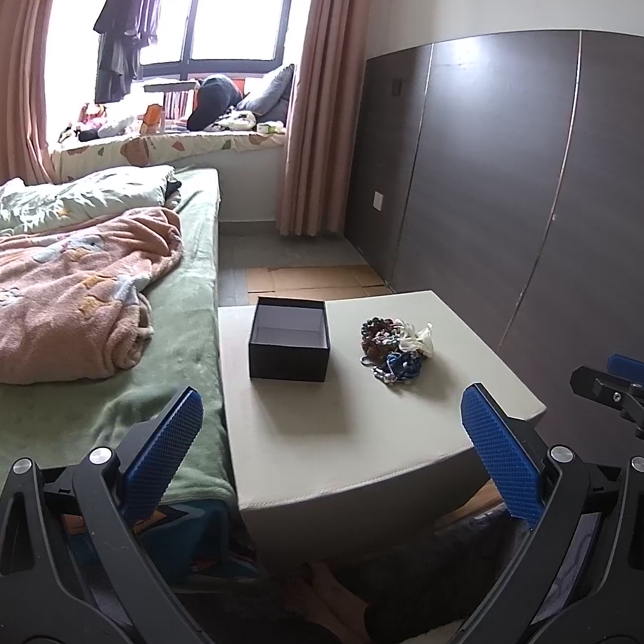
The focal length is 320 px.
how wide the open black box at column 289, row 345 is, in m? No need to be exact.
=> 0.11
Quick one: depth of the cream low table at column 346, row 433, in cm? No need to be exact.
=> 36
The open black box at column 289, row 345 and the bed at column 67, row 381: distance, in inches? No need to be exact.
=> 13
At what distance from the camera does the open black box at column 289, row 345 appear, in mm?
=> 418
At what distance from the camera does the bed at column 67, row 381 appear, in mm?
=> 338
